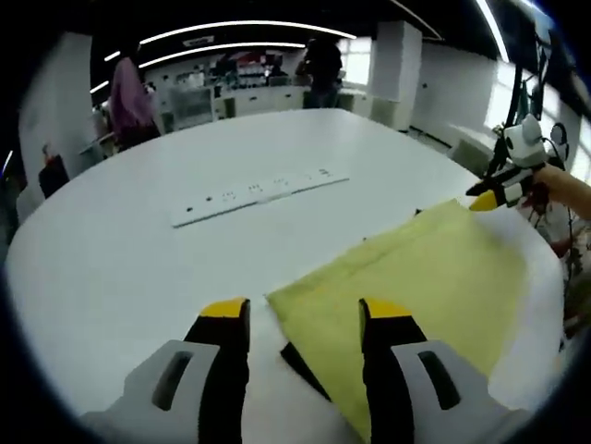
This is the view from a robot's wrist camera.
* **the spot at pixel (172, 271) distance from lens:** 176 mm
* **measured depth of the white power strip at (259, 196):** 282 mm
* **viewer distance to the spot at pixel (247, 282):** 179 mm
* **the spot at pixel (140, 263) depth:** 175 mm
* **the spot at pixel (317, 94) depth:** 1916 mm
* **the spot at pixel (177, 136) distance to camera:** 543 mm
